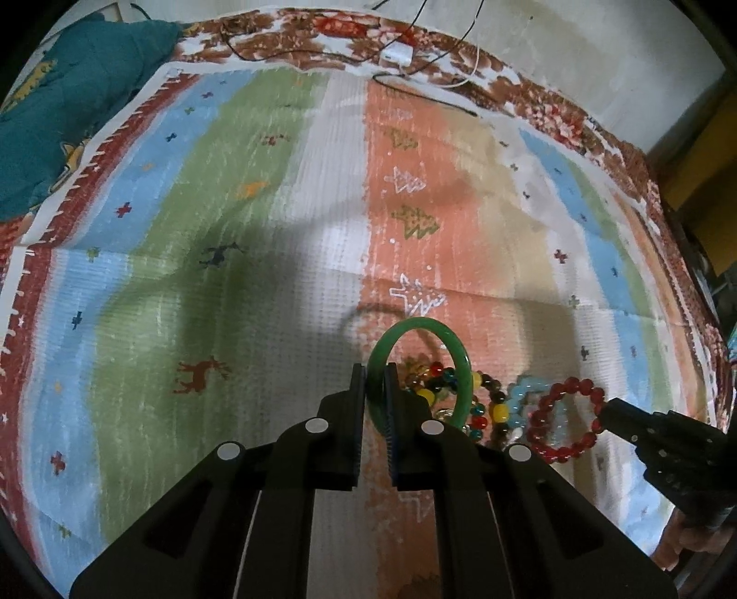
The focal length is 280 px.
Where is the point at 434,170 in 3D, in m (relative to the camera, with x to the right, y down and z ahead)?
(0.067, -0.148, 0.285)

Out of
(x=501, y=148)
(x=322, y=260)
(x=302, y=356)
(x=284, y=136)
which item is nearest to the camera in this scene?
(x=302, y=356)

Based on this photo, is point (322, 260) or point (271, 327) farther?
point (322, 260)

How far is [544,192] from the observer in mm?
345

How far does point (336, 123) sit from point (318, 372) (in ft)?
0.912

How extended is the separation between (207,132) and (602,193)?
0.765 metres

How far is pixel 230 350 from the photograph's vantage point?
0.512 feet

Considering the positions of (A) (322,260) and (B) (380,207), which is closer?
(A) (322,260)

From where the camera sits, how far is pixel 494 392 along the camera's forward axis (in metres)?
0.188

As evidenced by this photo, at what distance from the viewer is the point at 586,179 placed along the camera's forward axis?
0.459m

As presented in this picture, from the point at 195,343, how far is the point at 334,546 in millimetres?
148

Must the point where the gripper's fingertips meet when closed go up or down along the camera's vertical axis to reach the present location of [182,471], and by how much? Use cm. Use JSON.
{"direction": "down", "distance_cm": 6.1}

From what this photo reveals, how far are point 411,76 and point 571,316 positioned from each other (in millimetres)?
516

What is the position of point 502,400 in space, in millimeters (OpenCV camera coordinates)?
(96, 71, 187)

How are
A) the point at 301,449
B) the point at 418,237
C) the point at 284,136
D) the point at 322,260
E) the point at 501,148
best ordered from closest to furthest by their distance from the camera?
1. the point at 301,449
2. the point at 322,260
3. the point at 418,237
4. the point at 284,136
5. the point at 501,148

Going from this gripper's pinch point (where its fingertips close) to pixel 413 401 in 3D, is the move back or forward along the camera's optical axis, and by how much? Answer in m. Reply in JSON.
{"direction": "back", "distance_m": 0.036}

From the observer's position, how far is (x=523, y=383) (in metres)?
0.200

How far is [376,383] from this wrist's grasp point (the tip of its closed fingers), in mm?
11

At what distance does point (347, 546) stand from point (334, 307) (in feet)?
0.507

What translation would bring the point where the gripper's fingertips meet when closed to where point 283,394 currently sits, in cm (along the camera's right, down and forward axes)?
(-5.2, 1.8, 2.4)

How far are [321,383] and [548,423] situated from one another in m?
0.186

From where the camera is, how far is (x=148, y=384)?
129 mm

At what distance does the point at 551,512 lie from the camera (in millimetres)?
44

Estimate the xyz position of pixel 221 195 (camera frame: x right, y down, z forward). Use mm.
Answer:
(-129, -93, 204)

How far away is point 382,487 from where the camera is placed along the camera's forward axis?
0.143 m

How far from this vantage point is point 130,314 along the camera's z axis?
0.140 metres

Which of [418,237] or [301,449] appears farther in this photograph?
[418,237]
